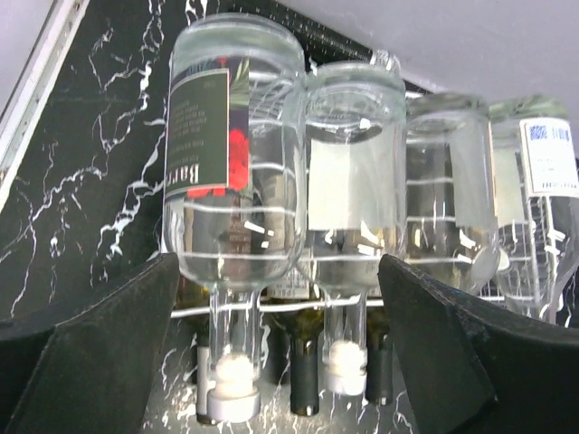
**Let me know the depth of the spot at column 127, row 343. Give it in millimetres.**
Around 99 millimeters.

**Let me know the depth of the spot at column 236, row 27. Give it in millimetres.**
Around 214 millimeters.

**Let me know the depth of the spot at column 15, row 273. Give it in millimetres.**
Around 335 millimeters.

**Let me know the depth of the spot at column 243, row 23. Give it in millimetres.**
Around 216 millimeters.

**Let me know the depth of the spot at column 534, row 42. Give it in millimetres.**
Around 420 millimeters.

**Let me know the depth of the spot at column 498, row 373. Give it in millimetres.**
Around 69 millimeters.

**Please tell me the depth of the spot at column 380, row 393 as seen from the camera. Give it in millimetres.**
372 millimeters.

